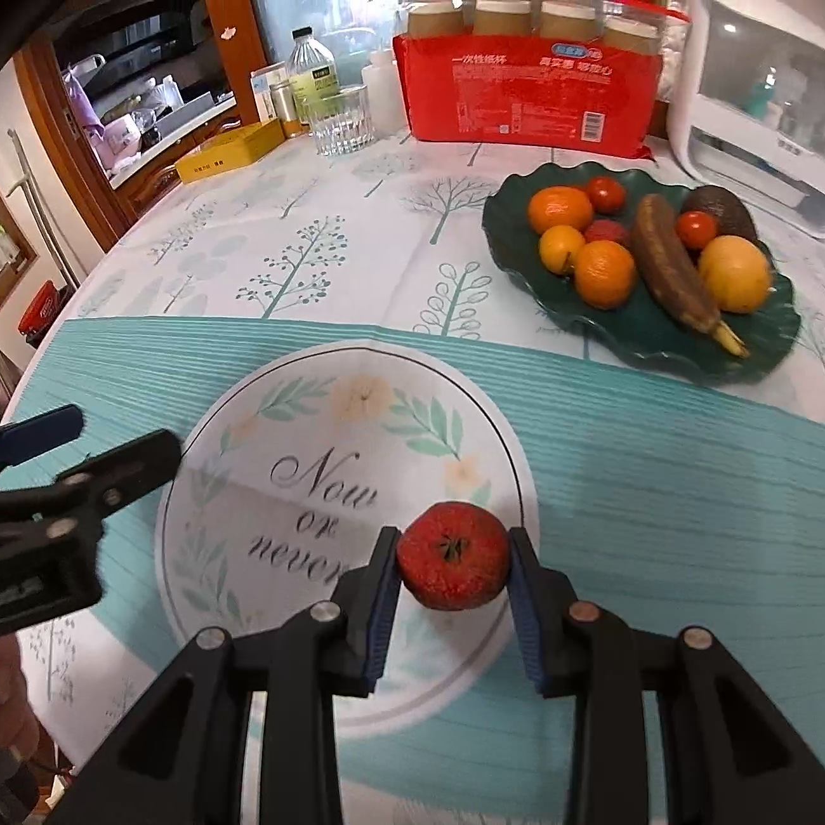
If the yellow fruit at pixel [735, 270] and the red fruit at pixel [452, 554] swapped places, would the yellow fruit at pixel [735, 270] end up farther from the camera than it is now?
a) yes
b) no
b
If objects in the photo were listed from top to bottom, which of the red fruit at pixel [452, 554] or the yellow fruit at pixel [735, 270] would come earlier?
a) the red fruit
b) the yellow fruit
b
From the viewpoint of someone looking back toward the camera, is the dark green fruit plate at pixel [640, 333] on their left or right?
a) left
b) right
a
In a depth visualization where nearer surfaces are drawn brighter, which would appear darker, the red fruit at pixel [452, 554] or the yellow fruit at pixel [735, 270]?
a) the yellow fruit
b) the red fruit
a
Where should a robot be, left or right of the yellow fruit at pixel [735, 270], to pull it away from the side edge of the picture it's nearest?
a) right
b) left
b
